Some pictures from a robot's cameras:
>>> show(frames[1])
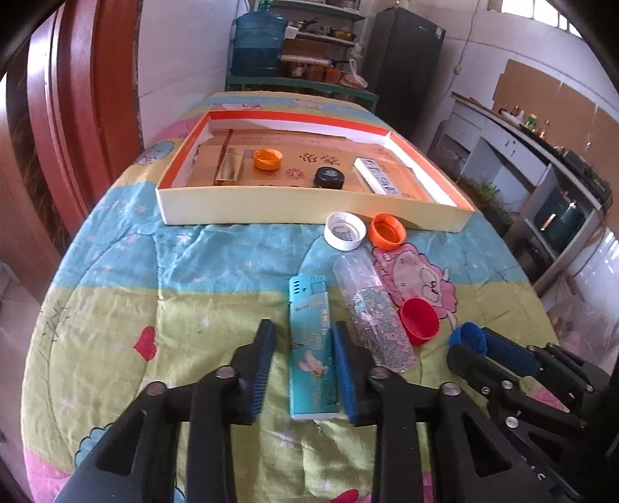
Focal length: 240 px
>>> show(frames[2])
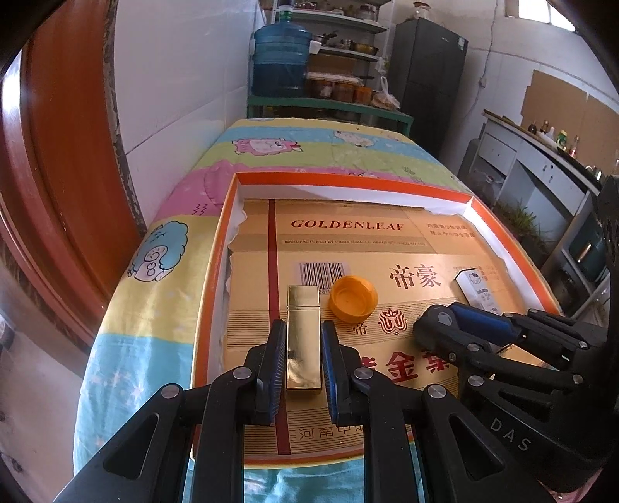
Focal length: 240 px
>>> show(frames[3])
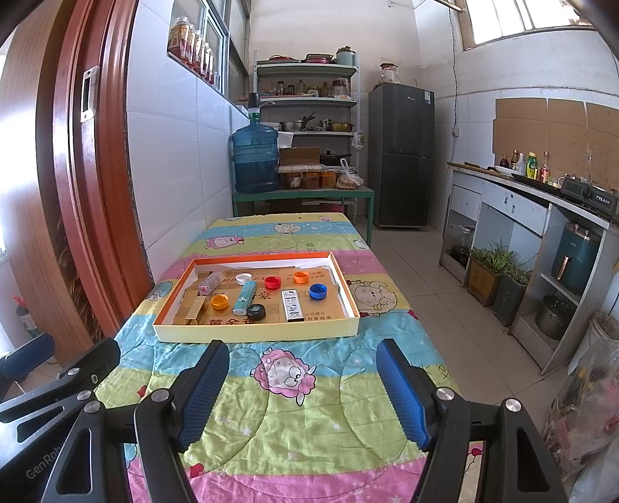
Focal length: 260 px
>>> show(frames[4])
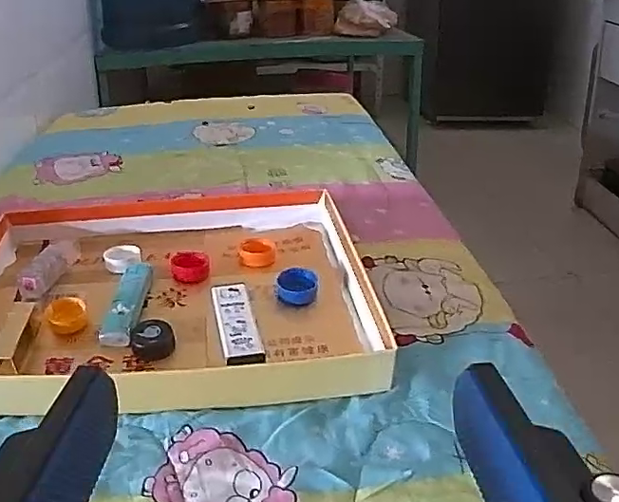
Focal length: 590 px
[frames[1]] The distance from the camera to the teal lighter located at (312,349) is 11 cm.
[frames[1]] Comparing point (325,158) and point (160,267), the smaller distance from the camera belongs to point (160,267).
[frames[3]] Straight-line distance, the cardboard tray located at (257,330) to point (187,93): 77 cm.
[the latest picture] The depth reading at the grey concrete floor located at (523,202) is 181 cm.
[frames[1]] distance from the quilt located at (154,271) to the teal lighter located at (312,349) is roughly 11 cm
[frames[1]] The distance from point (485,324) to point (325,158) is 25 cm.
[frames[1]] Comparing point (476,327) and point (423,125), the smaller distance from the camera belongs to point (476,327).
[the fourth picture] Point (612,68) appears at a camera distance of 150 cm.
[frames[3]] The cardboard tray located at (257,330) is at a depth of 33 cm.
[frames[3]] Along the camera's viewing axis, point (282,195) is 141 cm out.
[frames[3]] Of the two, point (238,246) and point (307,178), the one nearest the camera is point (238,246).
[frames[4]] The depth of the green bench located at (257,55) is 136 cm.
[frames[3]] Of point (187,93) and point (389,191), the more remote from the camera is point (389,191).
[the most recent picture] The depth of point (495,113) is 248 cm.
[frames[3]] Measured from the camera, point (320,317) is 39 cm away.
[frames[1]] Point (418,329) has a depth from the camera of 14 cm.
